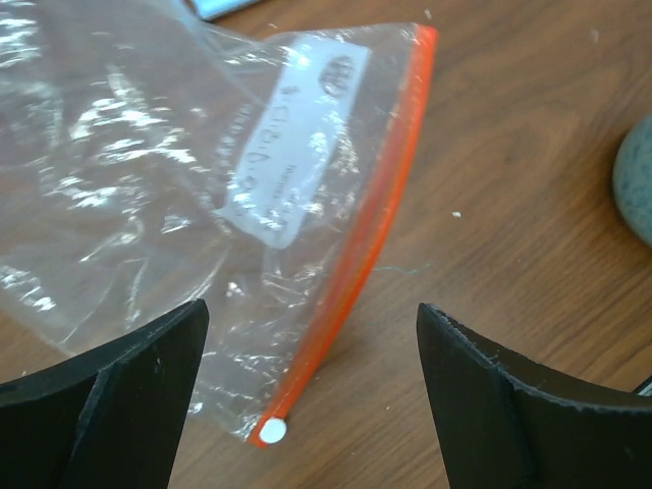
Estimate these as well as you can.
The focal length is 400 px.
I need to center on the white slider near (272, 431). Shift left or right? left
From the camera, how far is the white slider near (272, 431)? 234 millimeters
